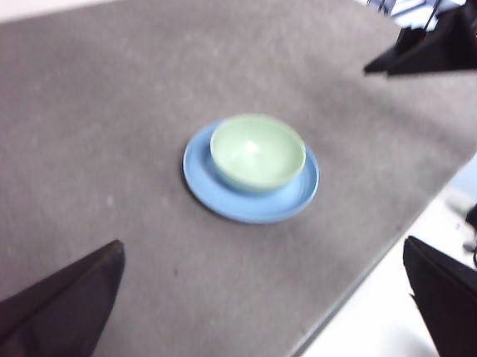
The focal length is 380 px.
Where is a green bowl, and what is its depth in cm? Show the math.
Location: (258, 153)
Endpoints: (211, 152), (305, 152)
Size in pixels = 305 − 211 = 94 px
True size ≈ 13.9 cm
Distance from the camera = focal length × true size / size in pixels = 380 × 13.9 / 94 = 56.2 cm
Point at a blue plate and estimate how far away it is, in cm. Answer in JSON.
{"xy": [274, 207], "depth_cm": 52.7}
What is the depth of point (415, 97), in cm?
80.0
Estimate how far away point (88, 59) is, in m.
0.68
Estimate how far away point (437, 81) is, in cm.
86.1
